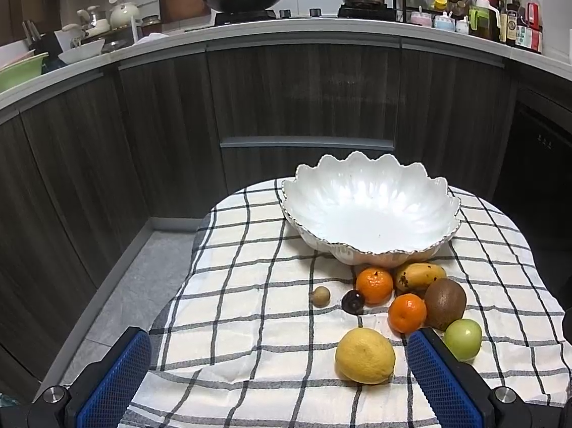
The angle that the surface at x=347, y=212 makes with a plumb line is 88°.
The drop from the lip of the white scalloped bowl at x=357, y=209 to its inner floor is 6.1 cm.
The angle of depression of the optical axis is 33°.
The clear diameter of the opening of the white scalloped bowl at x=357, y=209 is 27.1 cm.
